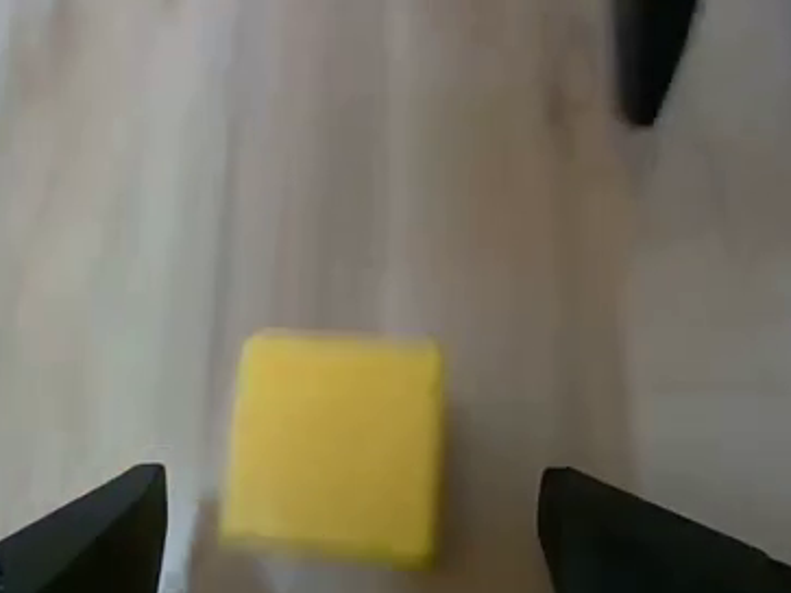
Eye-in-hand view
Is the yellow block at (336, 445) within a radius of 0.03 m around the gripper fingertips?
yes
